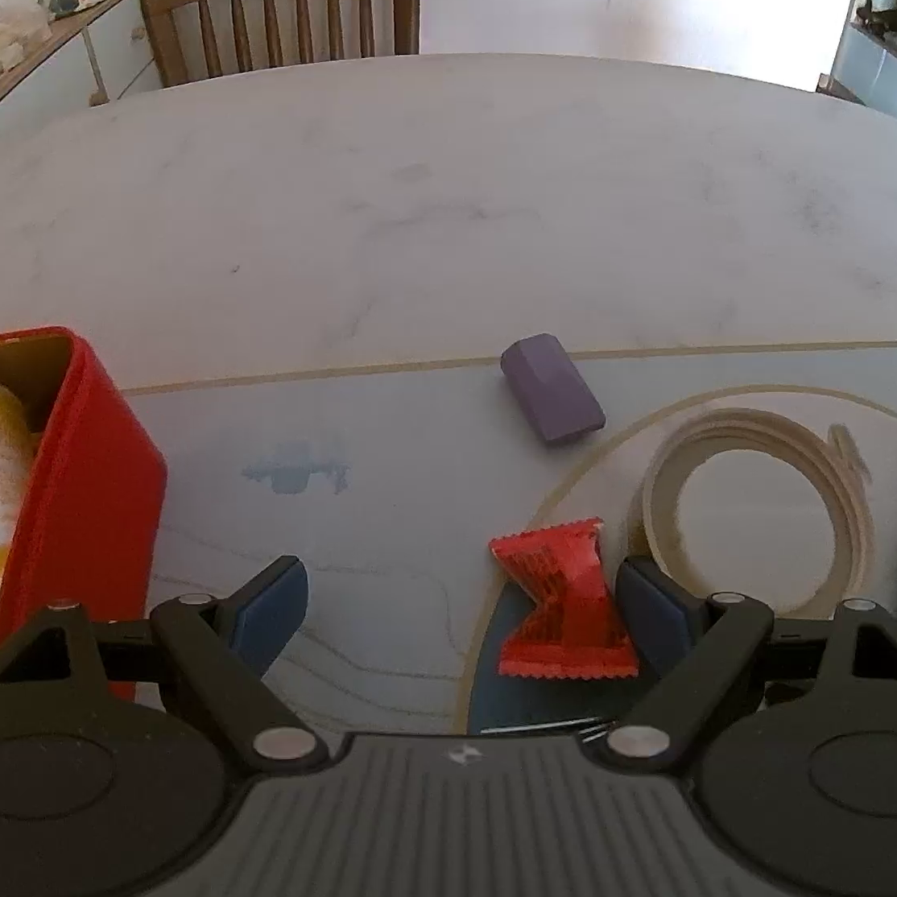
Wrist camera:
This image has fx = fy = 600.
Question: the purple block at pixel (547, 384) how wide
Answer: 2.2 centimeters or so.

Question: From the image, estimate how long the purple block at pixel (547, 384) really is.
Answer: Around 3.8 centimeters, longest side.

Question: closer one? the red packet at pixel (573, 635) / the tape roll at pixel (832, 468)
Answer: The red packet, by the look of it.

